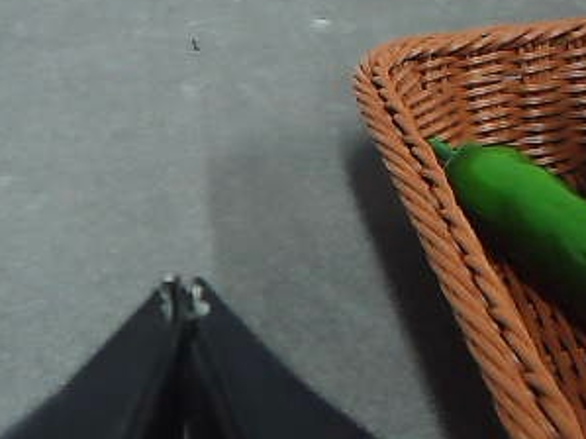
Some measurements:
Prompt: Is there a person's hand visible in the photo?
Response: No, there is no person's hand in view.

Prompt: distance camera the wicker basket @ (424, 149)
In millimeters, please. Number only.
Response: 298

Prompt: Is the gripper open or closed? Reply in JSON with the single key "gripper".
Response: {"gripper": "closed"}

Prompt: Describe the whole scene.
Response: A brown woven basket sits on a plain grey surface at the right, with a long green object that looks like a vegetable inside it. The dark fingers of a gripper reach in from the bottom of the photo, with their tips together. The rest of the grey surface is mostly bare, apart from a few small marks.

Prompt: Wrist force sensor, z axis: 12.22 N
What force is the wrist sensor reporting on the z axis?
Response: The wrist force sensor reports 12.22 N on the z axis.

